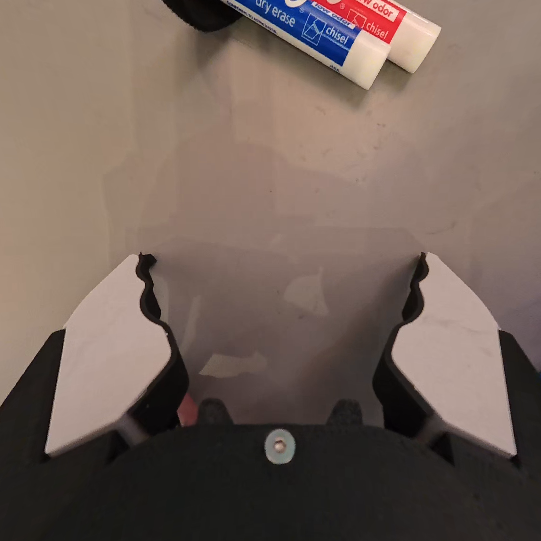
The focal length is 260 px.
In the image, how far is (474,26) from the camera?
12.7 centimetres

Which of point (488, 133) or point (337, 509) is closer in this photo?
point (337, 509)

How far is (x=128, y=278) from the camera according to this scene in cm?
10.3

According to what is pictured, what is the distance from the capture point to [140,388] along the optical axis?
65 mm

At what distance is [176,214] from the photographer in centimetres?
13.7

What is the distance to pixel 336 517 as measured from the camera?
0.04 m

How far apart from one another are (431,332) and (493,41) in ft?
0.53

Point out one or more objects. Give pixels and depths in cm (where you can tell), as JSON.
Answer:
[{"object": "blue marker", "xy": [294, 22], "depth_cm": 11.6}, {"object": "black band", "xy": [187, 9]}, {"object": "grey desk", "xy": [274, 165], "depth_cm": 13.4}]

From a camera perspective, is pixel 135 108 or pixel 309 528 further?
pixel 135 108

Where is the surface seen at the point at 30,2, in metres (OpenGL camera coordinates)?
(-0.125, 0.140, -0.139)

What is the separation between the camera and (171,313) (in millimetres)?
137

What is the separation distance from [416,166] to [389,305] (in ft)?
0.24

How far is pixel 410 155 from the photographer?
0.425ft

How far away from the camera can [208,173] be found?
5.33 inches

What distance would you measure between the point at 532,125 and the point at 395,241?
3.63 inches

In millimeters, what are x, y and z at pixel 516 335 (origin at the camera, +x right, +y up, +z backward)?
(127, -34, -127)

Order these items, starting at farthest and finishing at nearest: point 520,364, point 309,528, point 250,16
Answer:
point 250,16, point 520,364, point 309,528

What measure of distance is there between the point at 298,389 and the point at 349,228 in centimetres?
8.8
